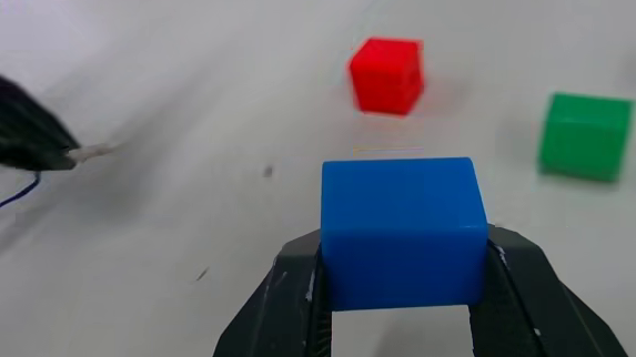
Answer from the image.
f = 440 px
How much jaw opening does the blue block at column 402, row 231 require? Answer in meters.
0.030 m

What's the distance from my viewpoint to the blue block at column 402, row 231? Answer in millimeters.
76 mm

